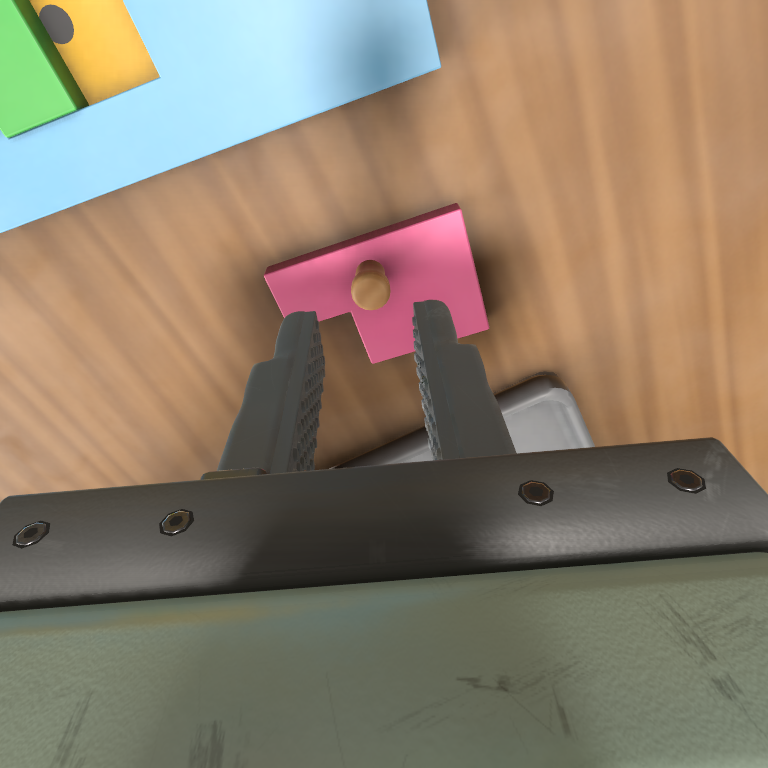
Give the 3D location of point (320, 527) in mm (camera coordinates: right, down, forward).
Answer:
(-9, 19, 69)

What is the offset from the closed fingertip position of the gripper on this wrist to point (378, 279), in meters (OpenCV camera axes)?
(0.003, -0.023, 0.027)

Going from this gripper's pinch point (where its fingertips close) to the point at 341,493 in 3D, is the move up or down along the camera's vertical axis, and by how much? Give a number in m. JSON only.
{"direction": "down", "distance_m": 0.032}

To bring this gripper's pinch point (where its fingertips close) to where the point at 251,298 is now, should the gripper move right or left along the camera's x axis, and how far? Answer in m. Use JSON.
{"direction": "left", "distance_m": 0.053}

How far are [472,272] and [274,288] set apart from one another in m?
0.082

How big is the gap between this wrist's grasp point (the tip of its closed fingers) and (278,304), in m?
0.068

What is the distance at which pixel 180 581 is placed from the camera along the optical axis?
0.209ft

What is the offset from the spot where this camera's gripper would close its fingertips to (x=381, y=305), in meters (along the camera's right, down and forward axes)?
(0.004, -0.014, 0.033)

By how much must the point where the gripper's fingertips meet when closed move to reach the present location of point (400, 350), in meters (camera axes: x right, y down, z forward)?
(0.013, 0.001, 0.067)

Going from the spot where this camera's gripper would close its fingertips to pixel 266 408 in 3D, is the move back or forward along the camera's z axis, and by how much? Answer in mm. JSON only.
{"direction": "back", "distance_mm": 48}

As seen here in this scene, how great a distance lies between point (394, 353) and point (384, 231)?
0.179 ft

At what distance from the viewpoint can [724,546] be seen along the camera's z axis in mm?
62

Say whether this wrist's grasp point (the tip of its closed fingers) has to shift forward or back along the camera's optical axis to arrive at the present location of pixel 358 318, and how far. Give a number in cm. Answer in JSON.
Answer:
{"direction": "forward", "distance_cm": 5.8}

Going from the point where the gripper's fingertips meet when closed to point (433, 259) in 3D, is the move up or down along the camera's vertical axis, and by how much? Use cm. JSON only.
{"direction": "up", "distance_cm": 3.4}

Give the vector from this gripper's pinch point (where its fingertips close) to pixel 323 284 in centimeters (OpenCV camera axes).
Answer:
(-2.0, -2.5, 4.8)

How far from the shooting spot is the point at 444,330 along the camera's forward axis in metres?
0.139

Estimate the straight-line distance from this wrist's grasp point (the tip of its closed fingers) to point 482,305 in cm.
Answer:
7.6

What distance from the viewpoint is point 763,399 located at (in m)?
0.266

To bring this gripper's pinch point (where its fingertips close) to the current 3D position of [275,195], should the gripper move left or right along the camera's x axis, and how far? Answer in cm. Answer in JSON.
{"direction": "left", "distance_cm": 3.7}

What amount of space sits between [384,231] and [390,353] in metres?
0.054
